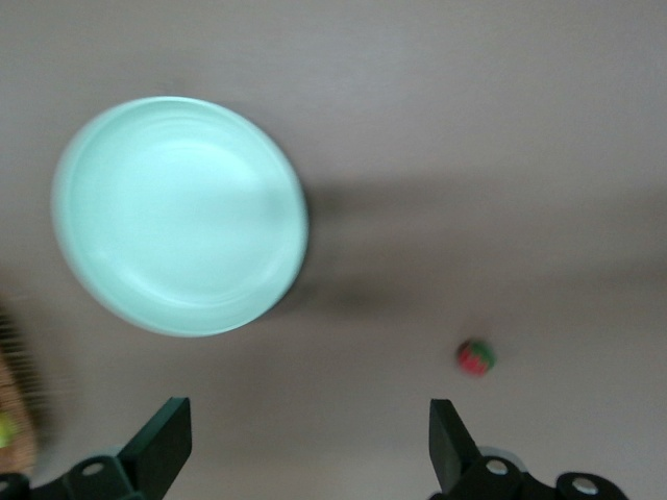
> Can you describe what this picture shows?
A blurry view over a pale grey surface shows a round mint-green plate, a small red and green object like a strawberry, part of a brown woven item at the left edge, and two black gripper fingers at the bottom.
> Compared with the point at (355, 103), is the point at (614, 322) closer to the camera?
No.
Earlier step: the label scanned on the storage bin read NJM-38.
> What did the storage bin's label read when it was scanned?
NJM-38
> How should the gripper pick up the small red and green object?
Close the fingers gently around its sides so it isn't squashed.
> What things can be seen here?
Mint-green plate, small red and green strawberry-like object, part of a woven brown item, black gripper fingers
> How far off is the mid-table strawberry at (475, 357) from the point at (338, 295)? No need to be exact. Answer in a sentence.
The 3D distance between the point at (338, 295) and the mid-table strawberry at (475, 357) comes to 142 millimeters.
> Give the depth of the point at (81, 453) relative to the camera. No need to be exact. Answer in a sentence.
Measured from the camera, the point at (81, 453) is 421 millimeters away.
